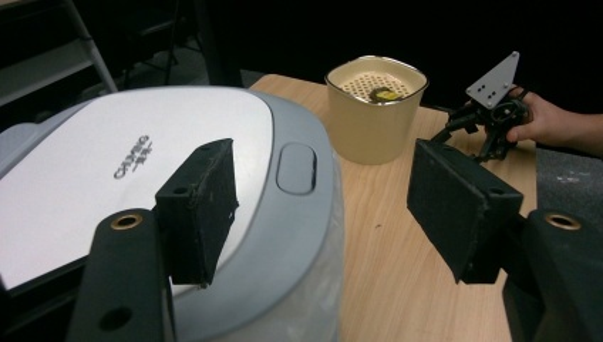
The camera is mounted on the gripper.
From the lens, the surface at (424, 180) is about 10.1 centimeters away.
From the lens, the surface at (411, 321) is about 34.7 centimeters away.
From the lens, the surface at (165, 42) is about 237.1 centimeters away.
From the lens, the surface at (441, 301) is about 36.3 centimeters away.
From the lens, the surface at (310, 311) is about 14.7 centimeters away.
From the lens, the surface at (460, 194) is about 8.2 centimeters away.
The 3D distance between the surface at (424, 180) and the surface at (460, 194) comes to 1.9 centimeters.
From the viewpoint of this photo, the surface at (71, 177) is 16.7 centimeters away.
